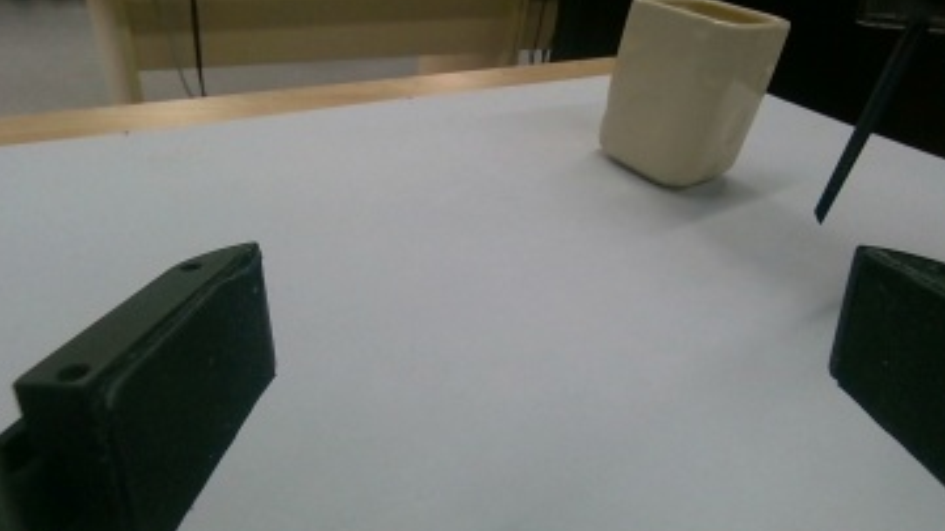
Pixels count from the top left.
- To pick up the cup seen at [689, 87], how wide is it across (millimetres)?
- 97 millimetres
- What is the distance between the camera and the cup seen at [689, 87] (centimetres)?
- Its depth is about 34.3 centimetres.
